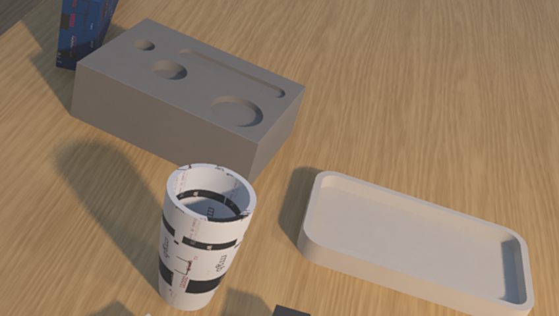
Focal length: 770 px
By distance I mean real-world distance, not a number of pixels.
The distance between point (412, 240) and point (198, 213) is 167 millimetres.
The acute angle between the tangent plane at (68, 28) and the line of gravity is 0 degrees.
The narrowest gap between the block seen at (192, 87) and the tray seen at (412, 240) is 38 millimetres.
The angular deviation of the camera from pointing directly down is 56 degrees.
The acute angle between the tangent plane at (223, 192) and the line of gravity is 4 degrees.
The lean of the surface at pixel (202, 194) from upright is 4 degrees.
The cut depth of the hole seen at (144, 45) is 7 millimetres.
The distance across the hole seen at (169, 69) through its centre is 26 millimetres.
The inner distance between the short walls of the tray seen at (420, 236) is 145 millimetres.
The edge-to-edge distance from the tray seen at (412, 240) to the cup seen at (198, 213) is 67 millimetres.
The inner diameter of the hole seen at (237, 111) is 37 millimetres.
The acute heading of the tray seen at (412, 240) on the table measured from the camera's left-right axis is 11 degrees.
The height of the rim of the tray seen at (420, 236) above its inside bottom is 10 millimetres.
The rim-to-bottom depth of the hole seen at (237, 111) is 5 millimetres.
